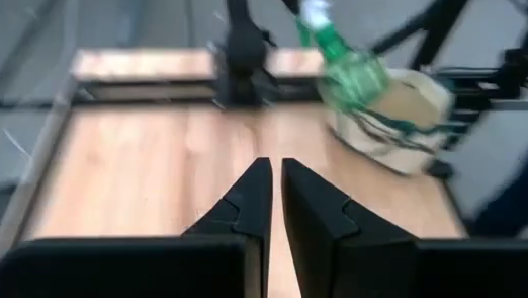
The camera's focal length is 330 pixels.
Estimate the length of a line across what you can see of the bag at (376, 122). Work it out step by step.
Real size ≈ 17.1 cm
Edges: (361, 152), (403, 69)
Size in pixels = √((403 − 361)² + (152 − 69)²) = 93 px
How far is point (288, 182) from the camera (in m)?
0.088
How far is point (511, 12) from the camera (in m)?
2.516
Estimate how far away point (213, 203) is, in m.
0.574
